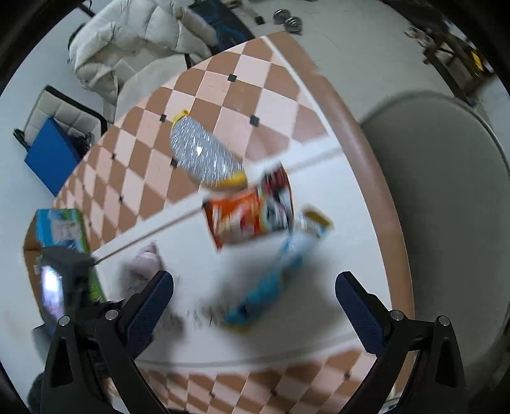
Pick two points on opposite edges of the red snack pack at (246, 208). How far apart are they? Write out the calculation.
Real size ~ 8.4 cm
Edges: (207, 220), (290, 195)
Size in the image = sqrt((290 - 207)**2 + (220 - 195)**2) = 87 px
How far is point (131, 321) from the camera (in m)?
0.06
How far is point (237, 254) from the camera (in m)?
0.23
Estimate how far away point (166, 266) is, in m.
0.25
